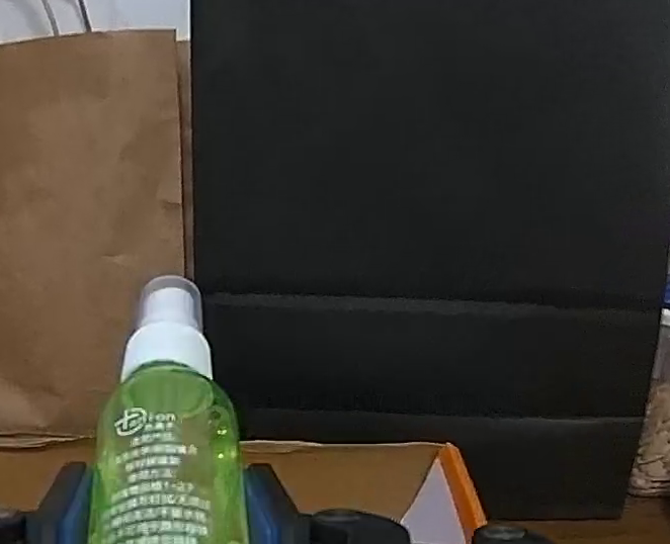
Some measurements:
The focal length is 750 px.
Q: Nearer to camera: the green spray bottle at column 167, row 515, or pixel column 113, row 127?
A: The green spray bottle at column 167, row 515 is the nearer one.
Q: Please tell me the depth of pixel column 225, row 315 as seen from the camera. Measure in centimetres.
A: Pixel column 225, row 315 sits about 39.0 cm away.
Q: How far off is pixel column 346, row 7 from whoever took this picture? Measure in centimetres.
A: Depth: 35.3 cm.
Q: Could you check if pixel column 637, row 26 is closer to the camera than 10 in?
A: no
